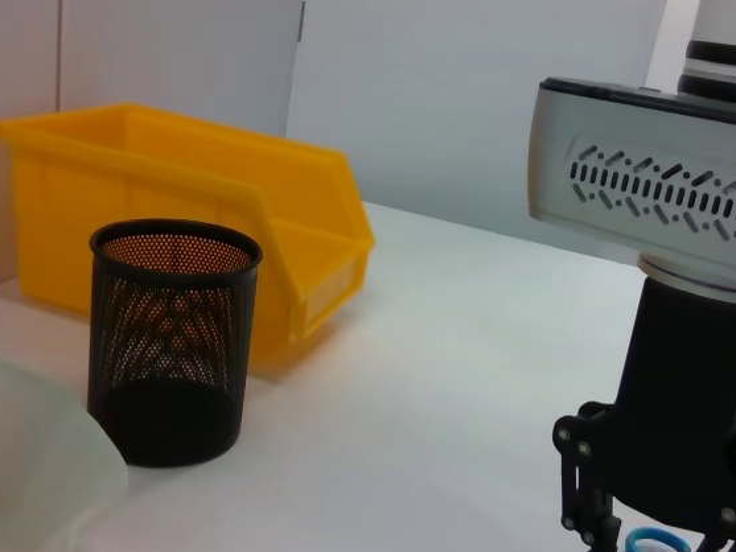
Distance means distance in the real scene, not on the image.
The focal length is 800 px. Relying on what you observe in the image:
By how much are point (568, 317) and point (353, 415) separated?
0.28 m

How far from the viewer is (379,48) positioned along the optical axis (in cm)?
93.1

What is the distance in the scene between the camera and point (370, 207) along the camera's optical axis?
2.979 feet

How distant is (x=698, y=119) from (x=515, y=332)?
42.2 centimetres

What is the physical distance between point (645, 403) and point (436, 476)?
0.18 m

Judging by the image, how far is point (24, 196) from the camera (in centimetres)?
51.9

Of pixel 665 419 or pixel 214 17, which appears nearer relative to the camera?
pixel 665 419

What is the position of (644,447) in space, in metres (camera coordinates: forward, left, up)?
(0.279, -0.096, -0.059)

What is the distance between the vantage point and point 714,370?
25.9cm

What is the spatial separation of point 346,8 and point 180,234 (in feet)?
1.86

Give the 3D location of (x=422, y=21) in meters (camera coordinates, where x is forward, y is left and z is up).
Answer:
(0.912, -0.061, 0.286)

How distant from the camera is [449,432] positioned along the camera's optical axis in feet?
1.56

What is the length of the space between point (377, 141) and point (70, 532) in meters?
0.74

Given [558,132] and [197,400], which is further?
[197,400]

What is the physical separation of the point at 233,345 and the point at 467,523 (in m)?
0.14

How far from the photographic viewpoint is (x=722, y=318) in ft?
0.83

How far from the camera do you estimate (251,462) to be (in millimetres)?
417

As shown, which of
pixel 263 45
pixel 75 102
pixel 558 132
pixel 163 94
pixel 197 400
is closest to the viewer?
pixel 558 132

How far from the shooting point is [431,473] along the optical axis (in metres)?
0.43

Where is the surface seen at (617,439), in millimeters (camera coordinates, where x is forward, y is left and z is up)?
(284, -88, -58)

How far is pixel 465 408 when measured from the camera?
0.51 m

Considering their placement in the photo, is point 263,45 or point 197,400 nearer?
point 197,400

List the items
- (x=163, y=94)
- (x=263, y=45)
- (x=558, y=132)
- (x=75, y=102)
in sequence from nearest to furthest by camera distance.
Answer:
(x=558, y=132) < (x=75, y=102) < (x=163, y=94) < (x=263, y=45)
